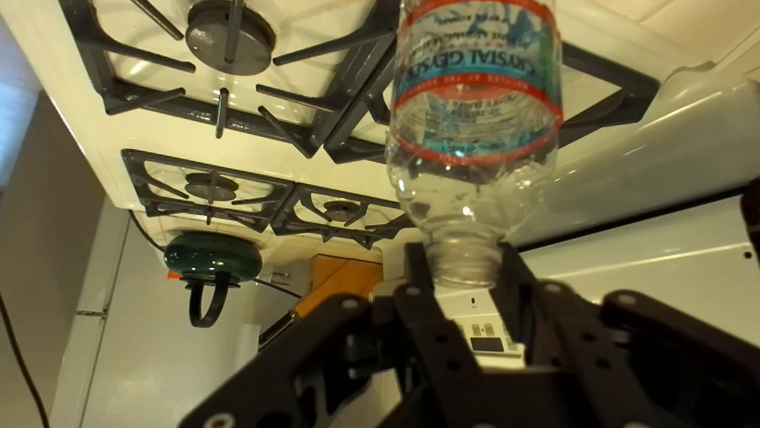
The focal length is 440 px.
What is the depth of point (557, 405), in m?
0.086
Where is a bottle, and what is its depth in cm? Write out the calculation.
Position in the image: (476, 107)
Opposite edges: (386, 144), (557, 144)
Size in the image = 557 - 386 = 171 px
Physical size ≈ 5.9 cm
Distance from the camera = focal length · physical size / size in the image = 440 · 5.9 / 171 = 15.2 cm
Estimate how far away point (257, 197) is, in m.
0.709
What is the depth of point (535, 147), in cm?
14.3
